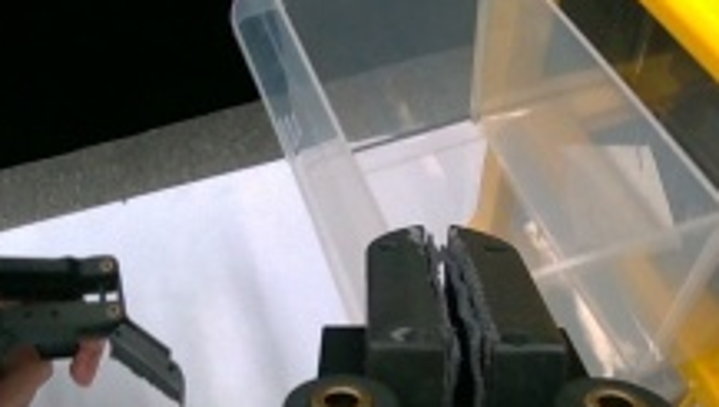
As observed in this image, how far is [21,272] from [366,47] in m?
0.179

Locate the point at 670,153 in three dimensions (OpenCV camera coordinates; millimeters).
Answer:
(71, -11, 163)

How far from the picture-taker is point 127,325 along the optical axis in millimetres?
307

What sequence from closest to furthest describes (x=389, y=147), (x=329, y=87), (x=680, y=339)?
(x=680, y=339)
(x=329, y=87)
(x=389, y=147)

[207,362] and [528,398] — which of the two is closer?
[528,398]

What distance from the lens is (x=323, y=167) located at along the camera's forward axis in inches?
6.33

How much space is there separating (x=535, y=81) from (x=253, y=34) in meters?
0.083

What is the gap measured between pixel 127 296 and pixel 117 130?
85.9cm

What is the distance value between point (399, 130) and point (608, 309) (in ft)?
0.395

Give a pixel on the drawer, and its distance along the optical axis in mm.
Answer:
[392,51], 231 mm

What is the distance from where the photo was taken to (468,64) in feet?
0.807

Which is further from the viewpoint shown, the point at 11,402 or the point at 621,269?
the point at 11,402

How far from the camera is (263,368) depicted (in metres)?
0.444

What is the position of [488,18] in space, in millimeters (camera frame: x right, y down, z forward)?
(40, -58, 227)

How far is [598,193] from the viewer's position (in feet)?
0.673

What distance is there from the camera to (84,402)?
16.99 inches

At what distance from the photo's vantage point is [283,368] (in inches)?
17.44

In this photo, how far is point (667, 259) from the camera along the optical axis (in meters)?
0.147
